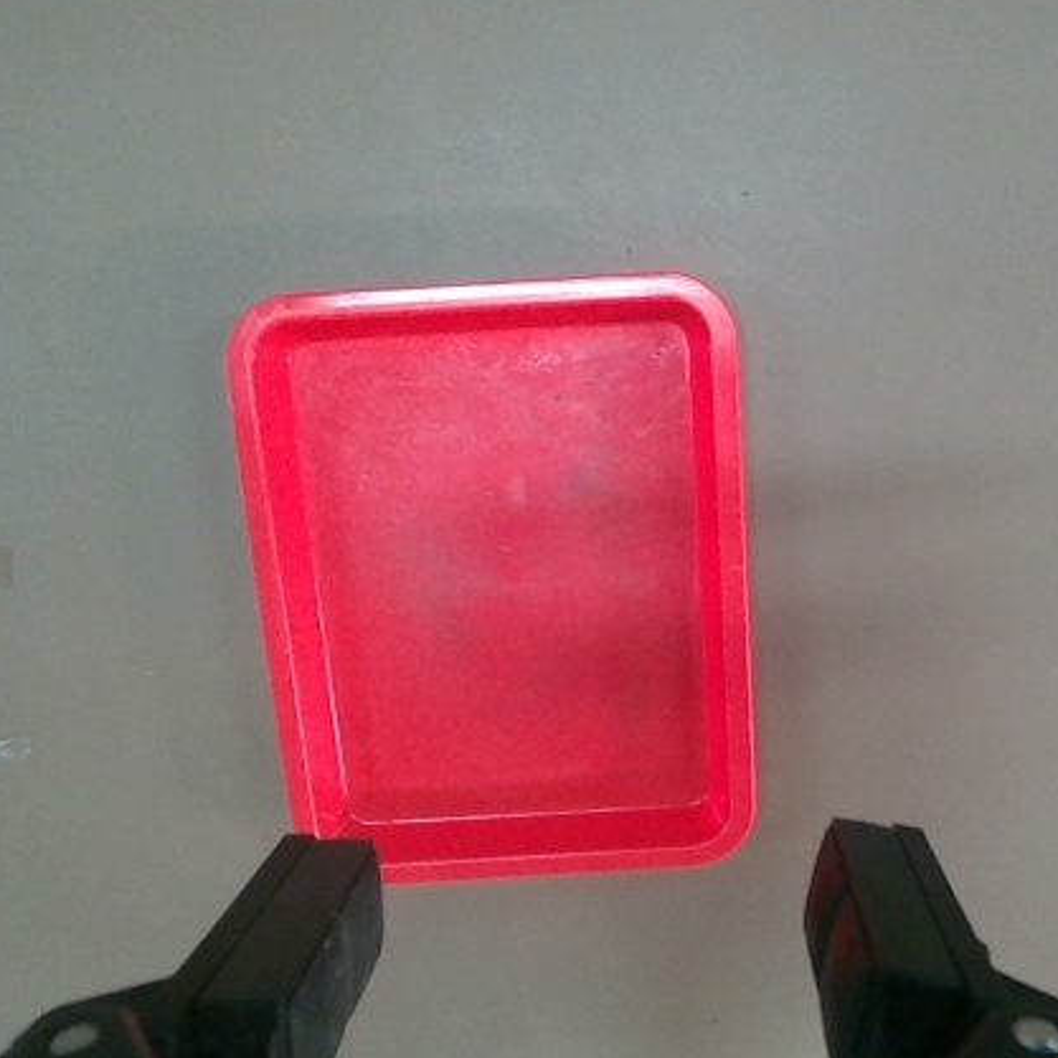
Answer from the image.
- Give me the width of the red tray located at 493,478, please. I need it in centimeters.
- 26.5 centimeters
